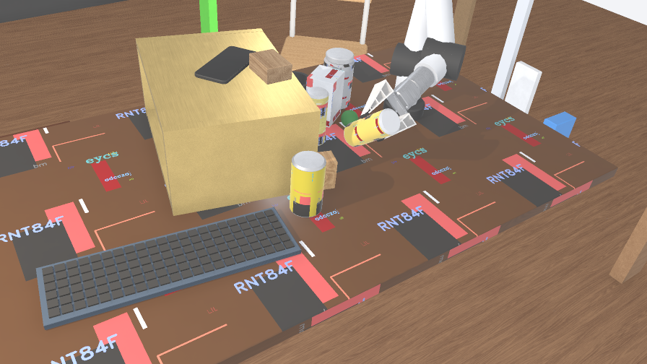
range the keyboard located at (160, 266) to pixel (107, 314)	11.6 centimetres
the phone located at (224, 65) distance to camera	116.8 centimetres
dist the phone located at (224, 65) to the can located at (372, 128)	34.0 centimetres
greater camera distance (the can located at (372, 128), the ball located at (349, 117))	The ball
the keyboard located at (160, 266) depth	95.7 centimetres
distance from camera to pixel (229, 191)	110.0 centimetres
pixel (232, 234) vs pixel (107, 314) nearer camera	Pixel (107, 314)
